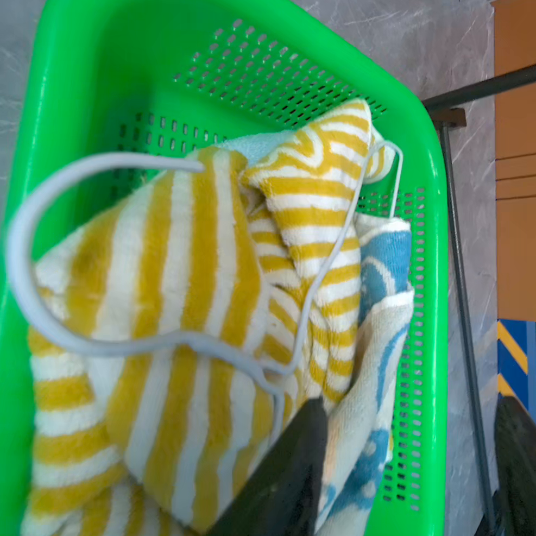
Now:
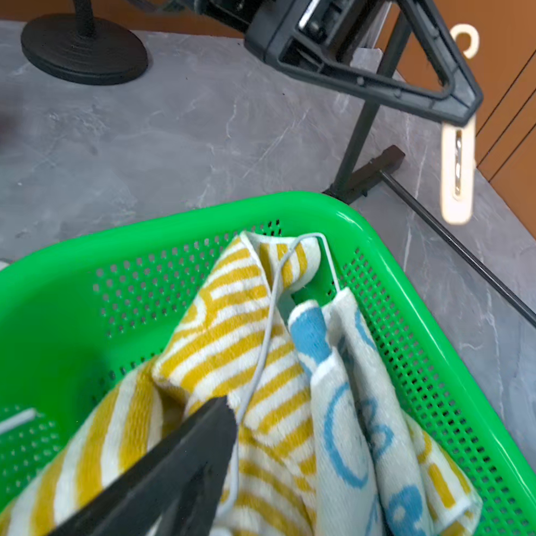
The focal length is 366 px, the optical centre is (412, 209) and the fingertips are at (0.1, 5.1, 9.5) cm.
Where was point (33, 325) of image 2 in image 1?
[149, 20]
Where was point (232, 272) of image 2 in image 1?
[352, 136]
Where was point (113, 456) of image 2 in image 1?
[228, 258]
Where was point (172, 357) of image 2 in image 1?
[280, 179]
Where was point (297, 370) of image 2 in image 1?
[358, 271]
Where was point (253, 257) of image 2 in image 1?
[368, 135]
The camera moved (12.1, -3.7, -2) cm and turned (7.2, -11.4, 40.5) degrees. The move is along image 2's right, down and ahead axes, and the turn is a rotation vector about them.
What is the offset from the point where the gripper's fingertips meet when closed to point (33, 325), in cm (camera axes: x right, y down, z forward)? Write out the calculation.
Same point in image 1: (149, 20)
Lens distortion: small
Corrected for the turn = (149, 20) rotated by (-7.2, 11.4, -40.5) degrees = (212, 249)
Shift in x = 212 - 33 = 179 px
Pixels from centre = 212 - 412 = -200 px
Depth = (focal length × move right - pixels from centre × move ahead) / shift = (366 × 12.1 - (-200) × (-2)) / 179 = (4428.6 - 400) / 179 = 4028.6 / 179 = 22.5 cm
Right of the camera ≈ -23.4 cm
Down from the camera ≈ 6.7 cm
Offset = (right, down, depth) - fingertips = (-23.4, 6.7, 22.5) - (0.1, 5.1, 9.5) = (-23.5, 1.6, 13.0) cm
Would the fingertips close on that exact spot? no
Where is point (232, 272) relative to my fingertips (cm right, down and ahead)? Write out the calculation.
Same point in image 1: (352, 136)
Lens distortion: small
Corrected for the turn = (352, 136) rotated by (-7.2, 11.4, -40.5) degrees = (403, 211)
Shift in x = 403 - 232 = 171 px
Pixels from centre = 403 - 412 = -9 px
Depth = (focal length × move right - pixels from centre × move ahead) / shift = (366 × 12.1 - (-9) × (-2)) / 171 = (4428.6 - 18) / 171 = 4410.6 / 171 = 25.8 cm
Right of the camera ≈ -12.7 cm
Down from the camera ≈ 4.2 cm
Offset = (right, down, depth) - fingertips = (-12.7, 4.2, 25.8) - (0.1, 5.1, 9.5) = (-12.8, -0.9, 16.3) cm
Would the fingertips close on that exact spot? no
